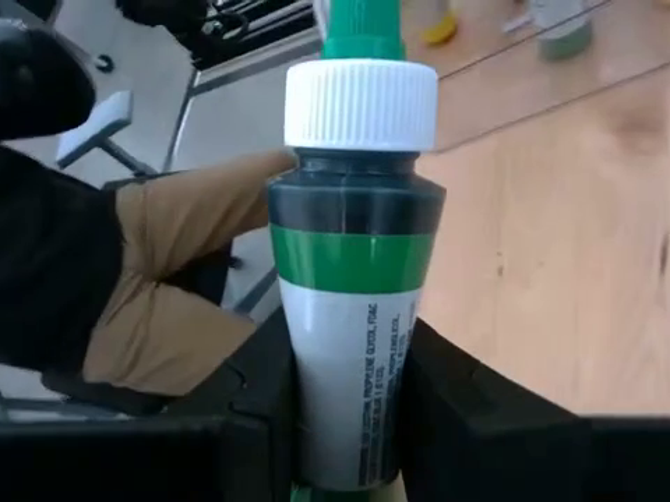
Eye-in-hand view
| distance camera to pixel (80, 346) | 80.9 centimetres |
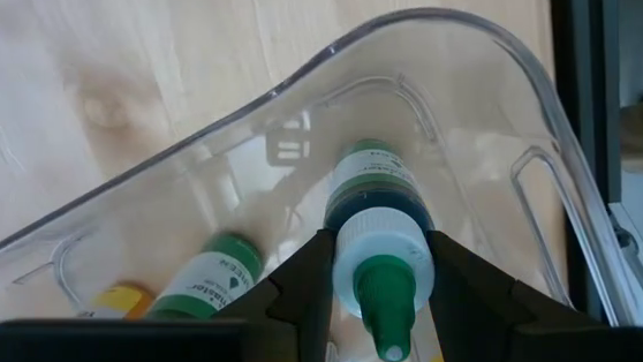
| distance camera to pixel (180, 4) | 17.7 centimetres |
